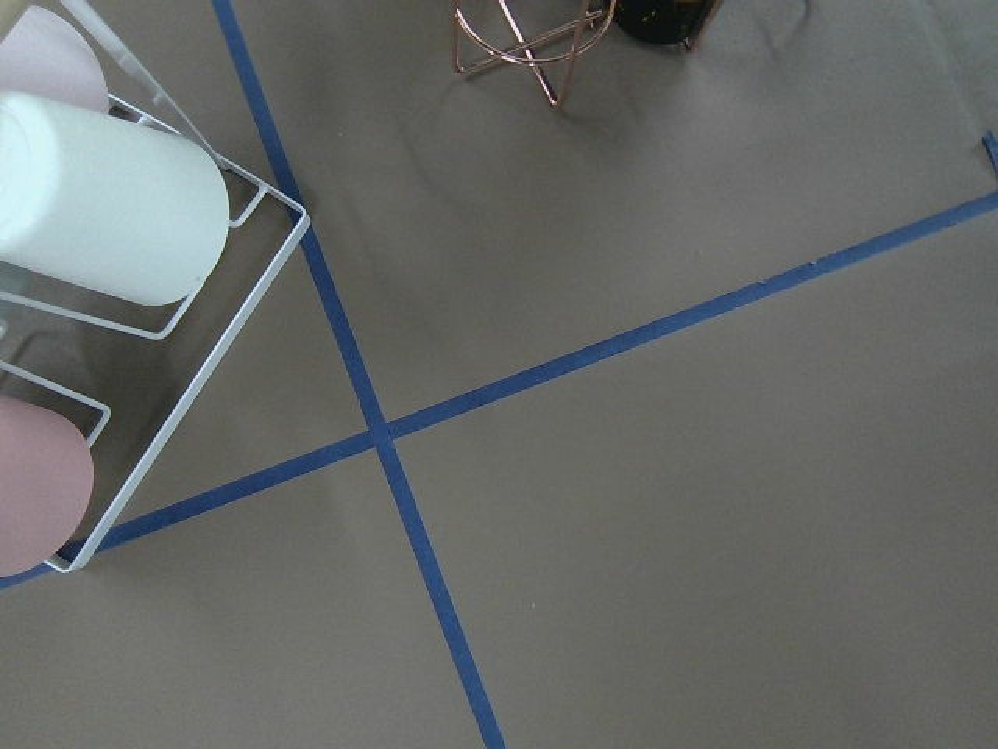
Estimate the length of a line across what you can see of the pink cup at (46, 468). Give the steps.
Real span ≈ 6.5 cm
Opposite edges: (46, 409), (46, 557)
Apparent span = 557 - 409 = 148 px
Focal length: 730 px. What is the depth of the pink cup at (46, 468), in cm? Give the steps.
Depth = focal length * real span / apparent span = 730 * 6.5 / 148 = 32.1 cm
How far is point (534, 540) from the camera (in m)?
0.40
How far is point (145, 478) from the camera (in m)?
0.39
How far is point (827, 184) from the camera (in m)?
0.43
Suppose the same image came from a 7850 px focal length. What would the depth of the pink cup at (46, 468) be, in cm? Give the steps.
Depth = focal length * real span / apparent span = 7850 * 6.5 / 148 = 344.8 cm
